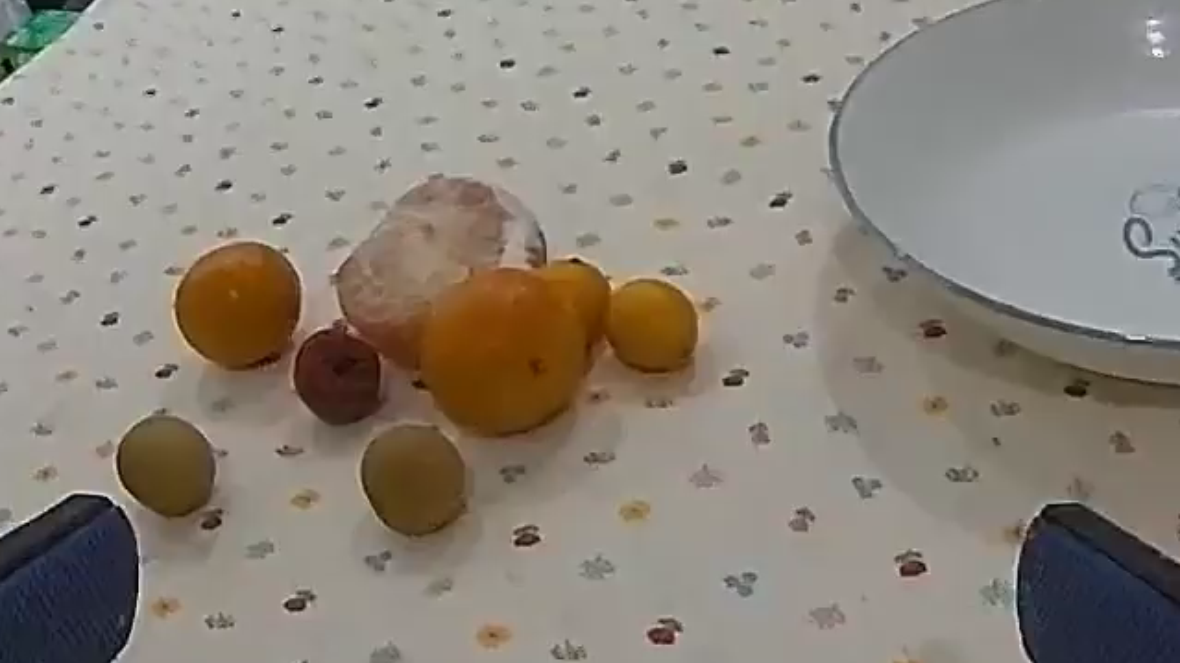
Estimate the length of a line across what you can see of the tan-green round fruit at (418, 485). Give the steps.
True size ≈ 2.7 cm
Endpoints: (390, 428), (440, 529)
Size in the image = sqrt((440 - 390)^2 + (529 - 428)^2) = 113 px
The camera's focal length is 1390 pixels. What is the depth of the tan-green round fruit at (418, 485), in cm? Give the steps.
Distance = focal length * true size / size in the image = 1390 * 2.7 / 113 = 33.2 cm
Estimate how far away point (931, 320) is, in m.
0.37
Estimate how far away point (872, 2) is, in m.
0.55
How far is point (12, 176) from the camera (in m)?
0.57
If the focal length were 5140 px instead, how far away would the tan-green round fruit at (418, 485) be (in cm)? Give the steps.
Distance = focal length * true size / size in the image = 5140 * 2.7 / 113 = 122.8 cm
